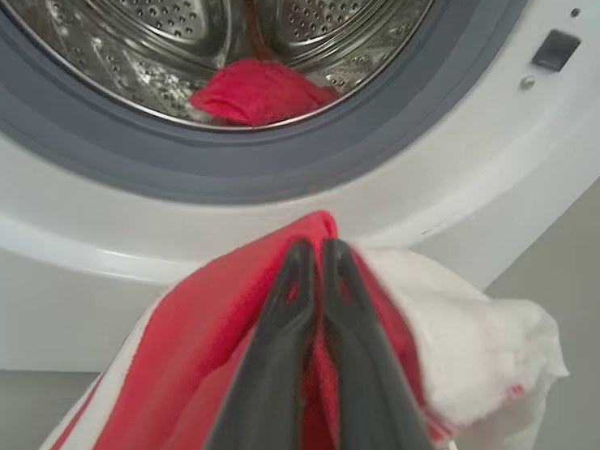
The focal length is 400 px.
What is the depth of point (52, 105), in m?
0.25
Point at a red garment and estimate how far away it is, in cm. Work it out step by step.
Pixel: (257, 93)
Endpoints: (261, 125), (268, 61)
Span in the image = √((268 - 261)² + (125 - 61)²) = 64 px
Physical span ≈ 5.5 cm
Distance from the camera = focal length · physical span / span in the image = 400 · 5.5 / 64 = 34.4 cm
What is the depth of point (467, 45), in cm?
23.5
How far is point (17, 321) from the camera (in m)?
0.36
